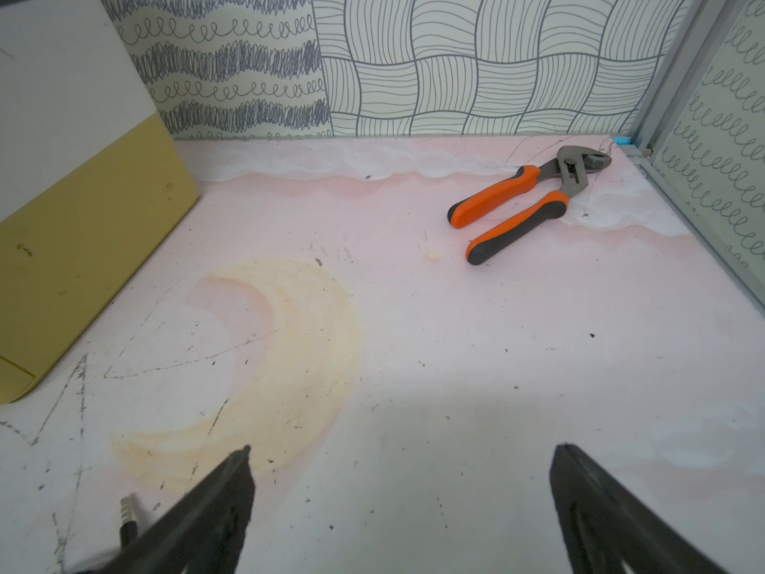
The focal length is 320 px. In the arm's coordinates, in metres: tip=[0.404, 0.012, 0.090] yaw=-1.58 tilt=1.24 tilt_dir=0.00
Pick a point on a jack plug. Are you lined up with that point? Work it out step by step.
Jack plug: pixel (128, 517)
Where the gripper would land if it went straight down: (402, 518)
Error right in the picture ≈ -0.126 m
Error up in the picture ≈ -0.002 m
Picture right, in the arm's axes = (cos(yaw), sin(yaw)) = (cos(-1.58), sin(-1.58)) = (-0.009, -1.000)
Picture up, in the arm's axes = (-sin(yaw), cos(yaw)) = (1.000, -0.009)
Move = error right · picture right + error up · picture up = -0.126 · (-0.009, -1.000) + (-0.002) · (1.000, -0.009) = (-0.001, 0.126) m
Goal = tip + move = (0.404, 0.012) + (-0.001, 0.126) = (0.403, 0.138) m
Distance to move = √((-0.001)² + 0.126²) = 0.126 m
Lined up (within 0.02 m)? 0.126 ≥ 0.02, so no
